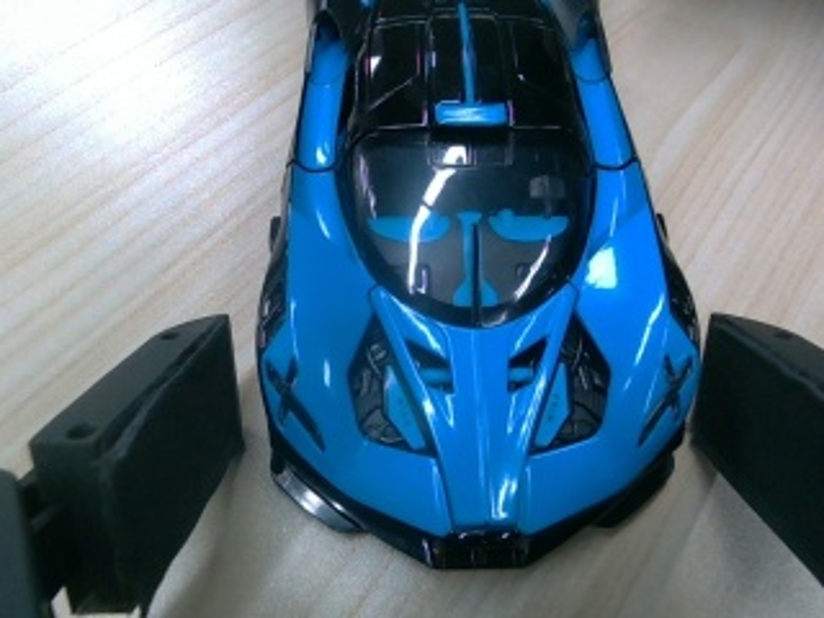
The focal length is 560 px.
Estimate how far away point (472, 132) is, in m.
0.087
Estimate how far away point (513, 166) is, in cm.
8.6
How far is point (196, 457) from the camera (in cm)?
7.6
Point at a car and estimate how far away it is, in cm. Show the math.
Position in the image: (477, 330)
Endpoints: (263, 284), (686, 284)
Span in the image = 686 - 263 = 423 px
Physical span ≈ 6.2 cm
Distance from the camera = focal length · physical span / span in the image = 560 · 6.2 / 423 = 8.2 cm
